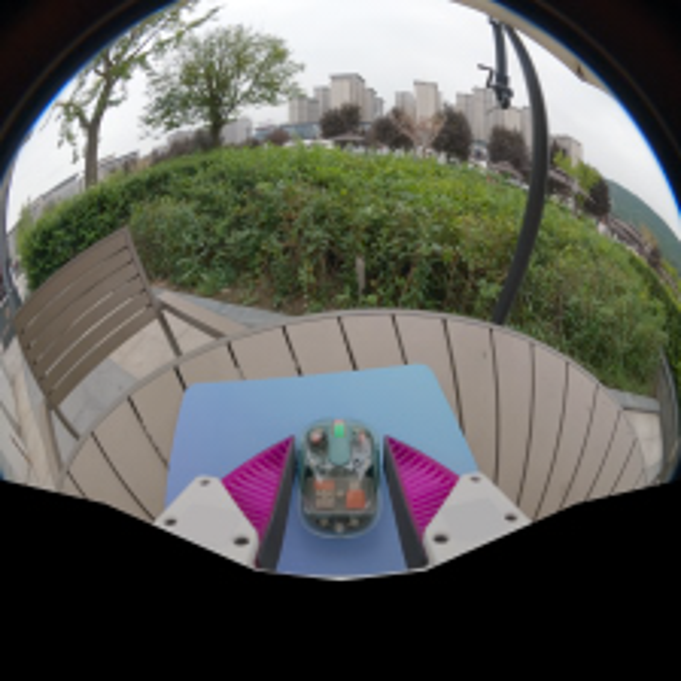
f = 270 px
| distant one of the spot at pixel (235,375), the spot at pixel (144,454) | the spot at pixel (235,375) |
| true distance the spot at pixel (314,414) to the spot at pixel (484,275) | 52.6 inches |
| the spot at pixel (144,454) distance from the spot at pixel (235,375) | 5.2 inches |
| shallower of the spot at pixel (320,469) and the spot at pixel (484,275) | the spot at pixel (320,469) |
| the spot at pixel (296,281) depth value | 63.9 inches |
| range to the spot at pixel (314,414) | 9.0 inches |
